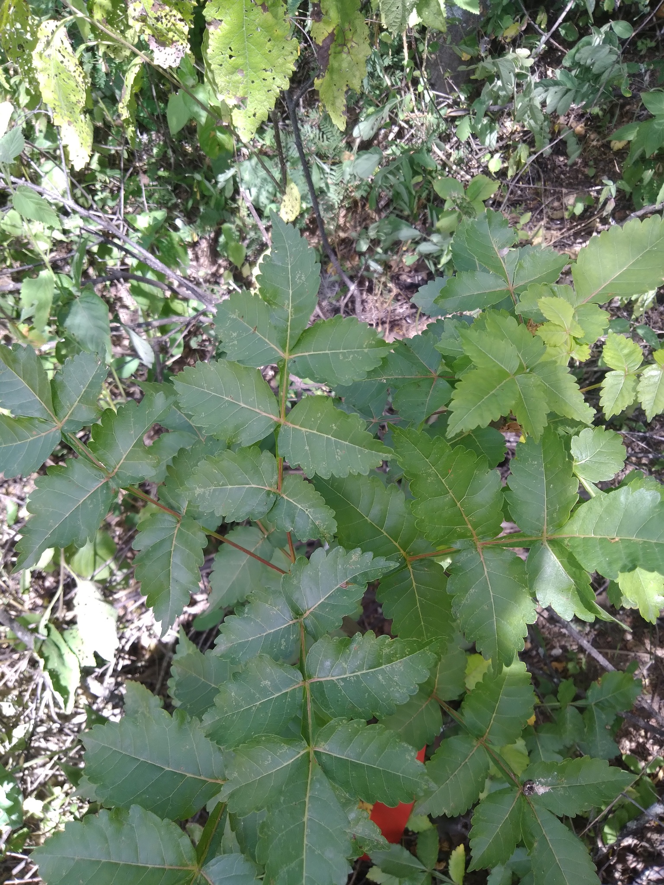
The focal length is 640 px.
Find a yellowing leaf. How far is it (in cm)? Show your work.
Pixel: (65, 90)
Opposite edges: (45, 21), (82, 167)
Size in pixels = √((82 - 45)² + (167 - 21)²) = 151 px
True size ≈ 10.0 cm
Distance = focal length · true size / size in pixels = 640 · 10.0 / 151 = 42.4 cm
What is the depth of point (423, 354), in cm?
36.2
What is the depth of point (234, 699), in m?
0.271
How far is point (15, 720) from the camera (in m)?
0.599
